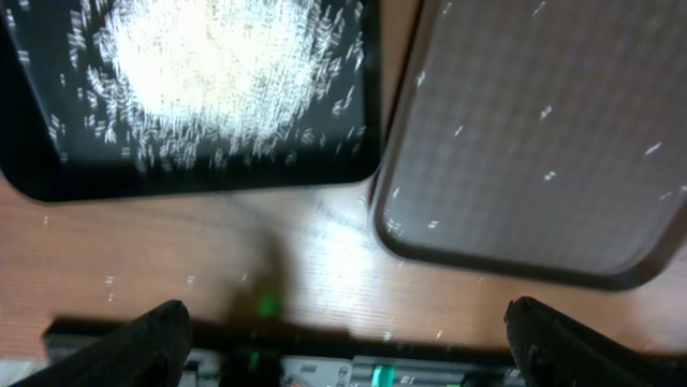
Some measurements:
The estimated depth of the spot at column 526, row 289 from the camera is 35.5 cm.
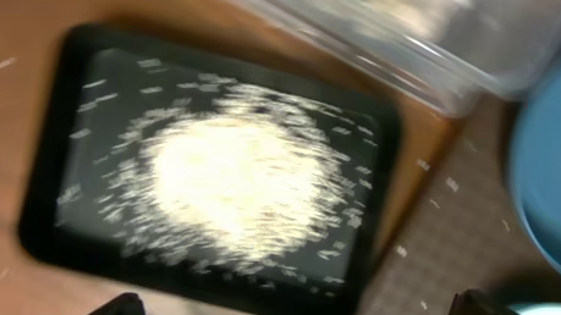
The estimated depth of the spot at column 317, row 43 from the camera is 33.9 cm.
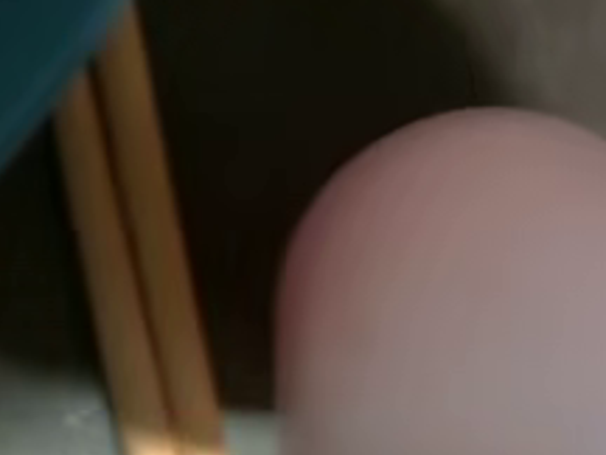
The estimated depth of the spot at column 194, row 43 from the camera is 13.3 cm.
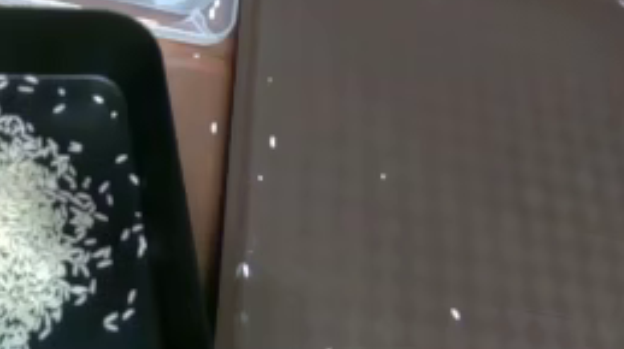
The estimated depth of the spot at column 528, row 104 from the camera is 48.3 cm.
